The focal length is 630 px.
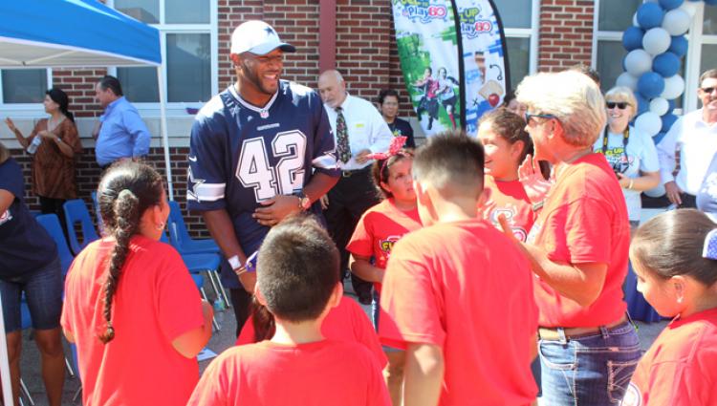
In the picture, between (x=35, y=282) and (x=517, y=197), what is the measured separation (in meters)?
2.62

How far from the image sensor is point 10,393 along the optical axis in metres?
3.12

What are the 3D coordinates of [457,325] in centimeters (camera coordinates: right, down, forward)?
(25, 32, 163)

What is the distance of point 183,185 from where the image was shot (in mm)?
7688

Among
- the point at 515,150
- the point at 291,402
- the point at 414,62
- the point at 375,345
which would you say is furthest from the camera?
the point at 414,62

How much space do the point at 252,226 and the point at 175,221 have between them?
3526mm

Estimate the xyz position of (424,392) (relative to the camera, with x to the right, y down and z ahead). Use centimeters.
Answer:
(16, 47, 157)

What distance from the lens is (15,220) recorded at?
3461 mm

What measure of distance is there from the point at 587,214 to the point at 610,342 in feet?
1.70

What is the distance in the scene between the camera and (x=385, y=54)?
7414 millimetres

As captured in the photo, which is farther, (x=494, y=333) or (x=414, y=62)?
(x=414, y=62)

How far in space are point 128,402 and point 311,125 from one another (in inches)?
54.7

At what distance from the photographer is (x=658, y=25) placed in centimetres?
689

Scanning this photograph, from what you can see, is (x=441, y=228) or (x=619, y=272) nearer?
(x=441, y=228)

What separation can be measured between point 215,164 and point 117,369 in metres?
0.97

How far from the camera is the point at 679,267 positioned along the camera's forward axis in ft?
5.53

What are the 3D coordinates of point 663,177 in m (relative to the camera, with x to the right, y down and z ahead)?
(2.60, -0.22, 5.40)

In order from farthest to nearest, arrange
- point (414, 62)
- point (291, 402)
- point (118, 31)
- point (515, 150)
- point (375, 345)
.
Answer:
point (414, 62)
point (118, 31)
point (515, 150)
point (375, 345)
point (291, 402)

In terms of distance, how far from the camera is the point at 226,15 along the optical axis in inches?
292

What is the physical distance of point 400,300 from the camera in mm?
1613

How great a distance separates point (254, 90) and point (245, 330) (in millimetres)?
1112

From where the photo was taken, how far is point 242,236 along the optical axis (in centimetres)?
281
